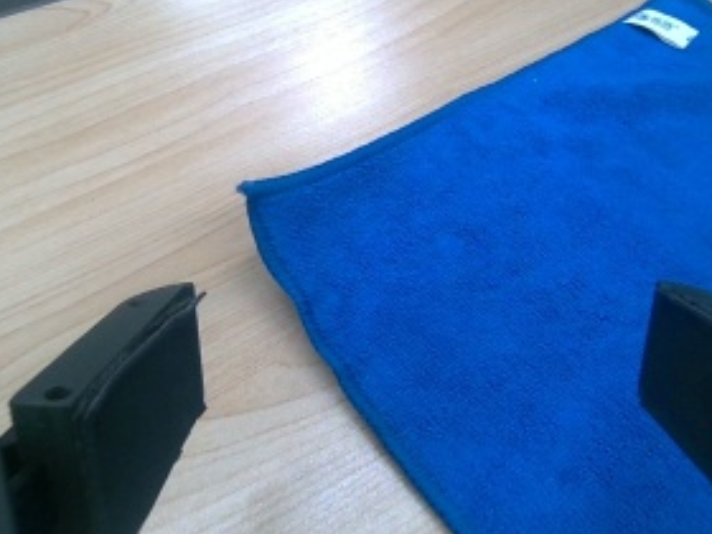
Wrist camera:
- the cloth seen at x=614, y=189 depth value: 22.3 cm
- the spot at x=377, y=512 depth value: 15.0 cm
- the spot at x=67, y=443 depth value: 6.3 cm
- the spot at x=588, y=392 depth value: 17.1 cm
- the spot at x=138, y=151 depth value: 22.5 cm
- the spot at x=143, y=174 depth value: 21.8 cm
